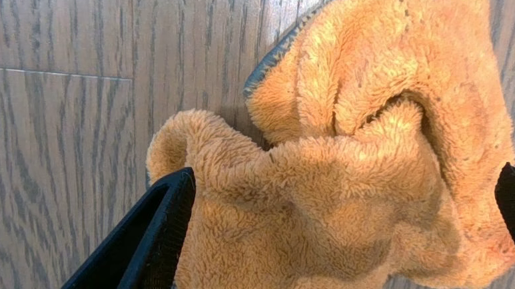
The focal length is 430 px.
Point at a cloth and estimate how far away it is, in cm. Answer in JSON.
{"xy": [345, 225], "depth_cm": 16.8}
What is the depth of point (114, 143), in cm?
19.6
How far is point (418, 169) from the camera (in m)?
0.163
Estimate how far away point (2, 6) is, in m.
0.176
